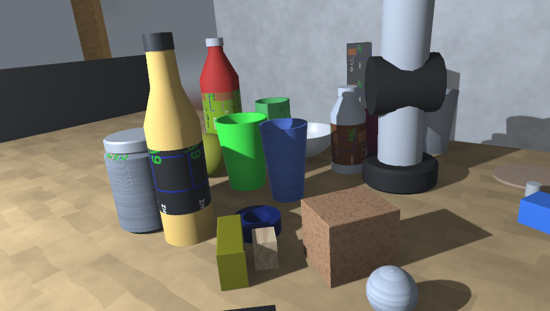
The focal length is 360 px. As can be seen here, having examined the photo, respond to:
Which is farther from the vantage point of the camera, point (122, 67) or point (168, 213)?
point (122, 67)

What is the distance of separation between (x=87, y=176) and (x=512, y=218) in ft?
2.177

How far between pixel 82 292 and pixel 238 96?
39.7cm

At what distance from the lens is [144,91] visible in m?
1.250

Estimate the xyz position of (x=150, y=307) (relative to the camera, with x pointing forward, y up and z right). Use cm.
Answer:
(32.1, -13.5, -11.0)

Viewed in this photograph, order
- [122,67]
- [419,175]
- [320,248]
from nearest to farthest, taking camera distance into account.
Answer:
[320,248]
[419,175]
[122,67]

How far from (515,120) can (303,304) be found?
83.4 centimetres

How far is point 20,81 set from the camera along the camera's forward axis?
97.3 cm

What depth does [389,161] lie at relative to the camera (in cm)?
50.7

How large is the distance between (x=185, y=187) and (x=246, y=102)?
1.116m

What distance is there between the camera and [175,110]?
0.370 meters

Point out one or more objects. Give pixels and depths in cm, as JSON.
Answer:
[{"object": "block", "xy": [264, 248], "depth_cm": 35.2}, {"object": "box", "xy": [349, 234], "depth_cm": 31.6}, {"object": "cup", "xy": [242, 149], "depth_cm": 51.7}, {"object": "bottle", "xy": [176, 148], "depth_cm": 37.5}]

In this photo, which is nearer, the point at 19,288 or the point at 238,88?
the point at 19,288

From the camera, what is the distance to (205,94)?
0.628 metres

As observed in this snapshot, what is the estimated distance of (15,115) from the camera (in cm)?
97.5

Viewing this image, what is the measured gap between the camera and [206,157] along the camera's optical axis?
0.572 m

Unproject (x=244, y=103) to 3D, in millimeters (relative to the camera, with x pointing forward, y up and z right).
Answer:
(1487, 212, -124)

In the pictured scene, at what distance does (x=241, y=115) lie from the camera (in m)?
0.573
